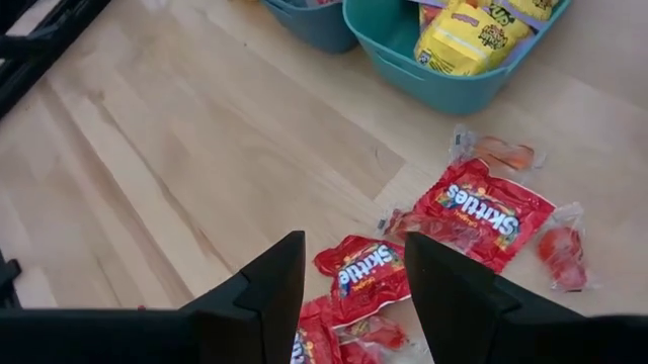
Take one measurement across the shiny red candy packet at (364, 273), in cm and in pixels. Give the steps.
Real size ≈ 6.5 cm
Opposite edges: (352, 235), (377, 310)
Size in pixels = √((377 - 352)² + (310 - 235)²) = 79 px
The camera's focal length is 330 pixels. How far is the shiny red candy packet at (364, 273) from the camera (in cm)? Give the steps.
Depth = focal length × real size / size in pixels = 330 × 6.5 / 79 = 27.2 cm
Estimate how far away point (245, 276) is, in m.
0.07
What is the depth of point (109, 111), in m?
0.45
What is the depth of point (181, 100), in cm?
41.3
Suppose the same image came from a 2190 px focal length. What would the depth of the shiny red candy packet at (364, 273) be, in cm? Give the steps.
Depth = focal length × real size / size in pixels = 2190 × 6.5 / 79 = 180.2 cm
